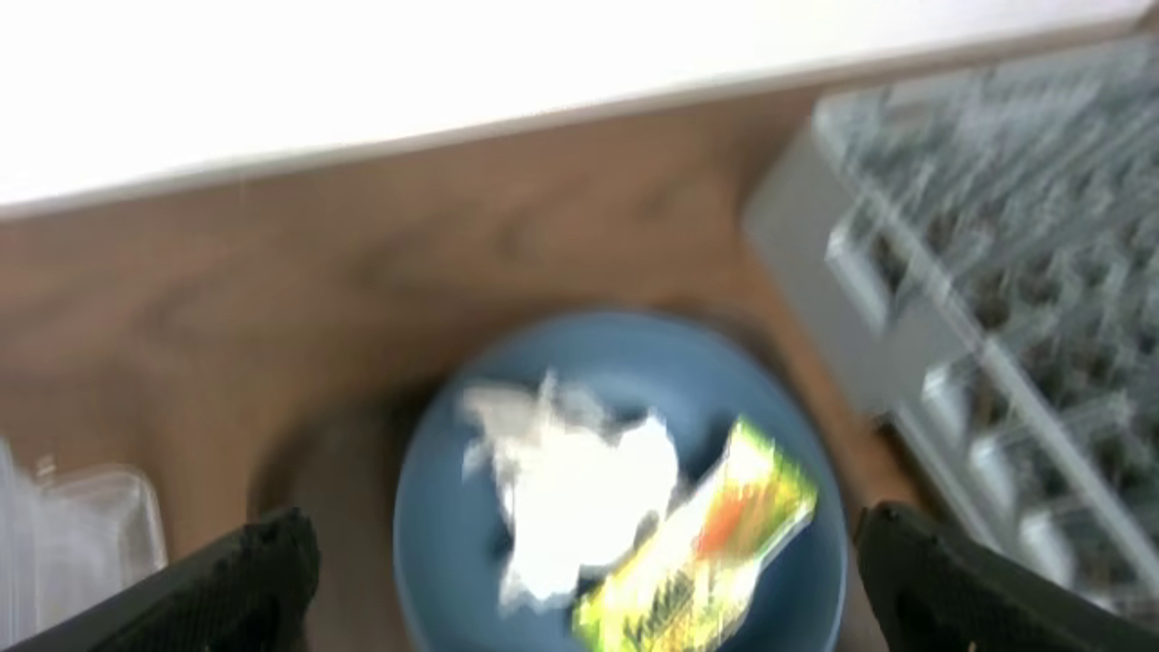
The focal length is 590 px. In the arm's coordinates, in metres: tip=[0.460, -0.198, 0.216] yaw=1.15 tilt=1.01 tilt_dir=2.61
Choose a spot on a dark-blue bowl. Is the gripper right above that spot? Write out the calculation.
Dark-blue bowl: at (649, 361)
Where the gripper would land: (500, 624)
Offset right in the image ≈ 0.068 m
Offset up in the image ≈ 0.128 m
Image right, in the arm's axes = (cos(yaw), sin(yaw)) = (cos(1.15), sin(1.15)) = (0.408, 0.913)
Image up, in the arm's axes = (-sin(yaw), cos(yaw)) = (-0.913, 0.408)
Move = offset right * image right + offset up * image up = 0.068 * (0.408, 0.913) + 0.128 * (-0.913, 0.408) = (-0.089, 0.114) m
New position = tip + move = (0.460, -0.198) + (-0.089, 0.114) = (0.371, -0.084) m
Length of the move = sqrt((-0.089)^2 + 0.114^2) = 0.145 m
Lined up (within 0.02 m)? 0.145 >= 0.02, so no
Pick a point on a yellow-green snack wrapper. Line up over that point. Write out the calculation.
Yellow-green snack wrapper: at (665, 605)
Where the gripper would land: (500, 624)
Offset right in the image ≈ 0.076 m
Offset up in the image ≈ 0.010 m
Image right, in the arm's axes = (cos(yaw), sin(yaw)) = (cos(1.15), sin(1.15)) = (0.408, 0.913)
Image up, in the arm's axes = (-sin(yaw), cos(yaw)) = (-0.913, 0.408)
Move = offset right * image right + offset up * image up = 0.076 * (0.408, 0.913) + 0.010 * (-0.913, 0.408) = (0.022, 0.073) m
New position = tip + move = (0.460, -0.198) + (0.022, 0.073) = (0.482, -0.125) m
Length of the move = sqrt(0.022^2 + 0.073^2) = 0.076 m
Already lined up (within 0.02 m)? 0.076 >= 0.02, so no
